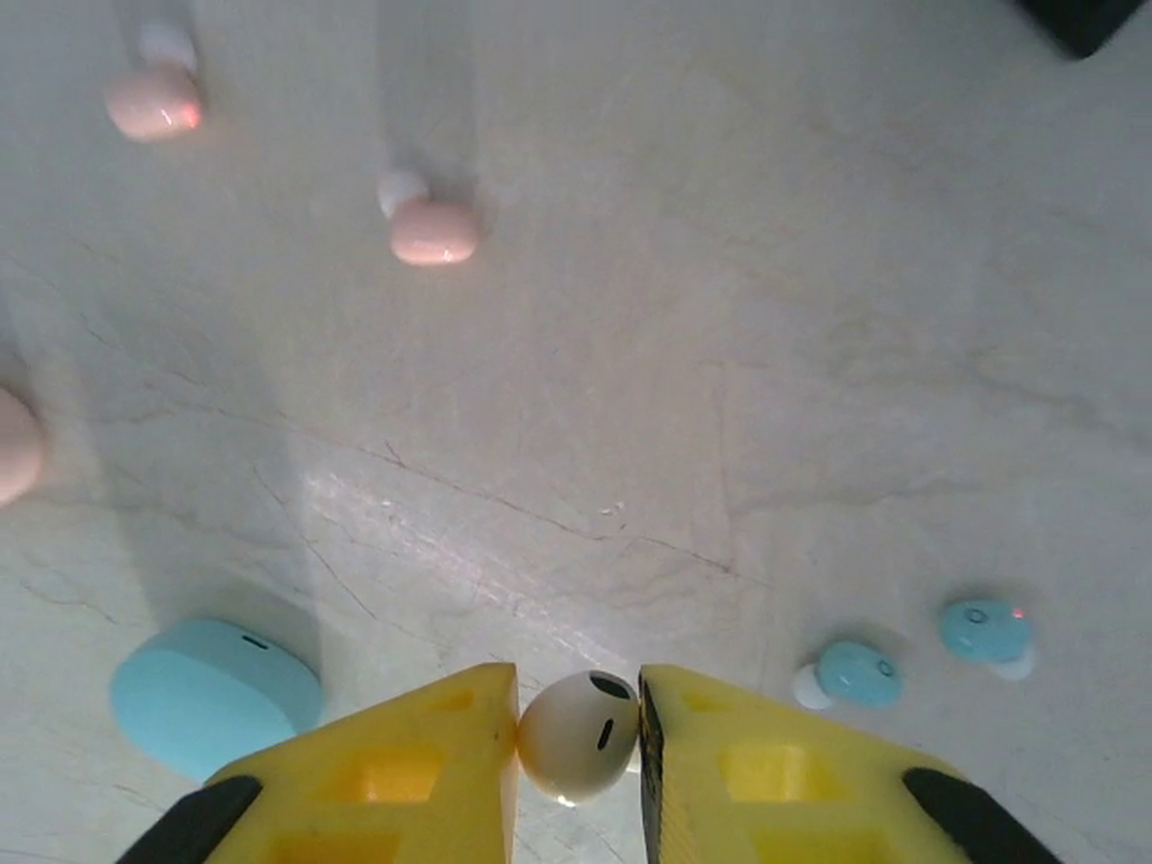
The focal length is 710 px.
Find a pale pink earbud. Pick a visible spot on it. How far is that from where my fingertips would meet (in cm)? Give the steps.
Where the fingertips would meet: at (578, 701), depth ~ 9.3 cm
Pale pink earbud: at (153, 103), depth ~ 16.9 cm
Forward = object depth - fingertip depth = 16.9 - 9.3 = 7.6 cm
Right of the fingertips ~ -10.1 cm
Down from the fingertips ~ -11.5 cm
Distance = sqrt(forward**2 + right**2 + down**2) = sqrt(7.6**2 + (-10.1)**2 + (-11.5)**2) = 17.1 cm
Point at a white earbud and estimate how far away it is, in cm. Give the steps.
Location: (578, 733)
Opposite edges: (553, 684), (609, 785)
Apparent size = sqrt((609 - 553)**2 + (785 - 684)**2) = 115 px
Actual size ~ 1.4 cm
Depth = focal length * actual size / apparent size = 710 * 1.4 / 115 = 8.6 cm
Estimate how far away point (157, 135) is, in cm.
17.6
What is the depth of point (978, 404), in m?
0.179
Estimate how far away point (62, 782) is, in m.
0.246
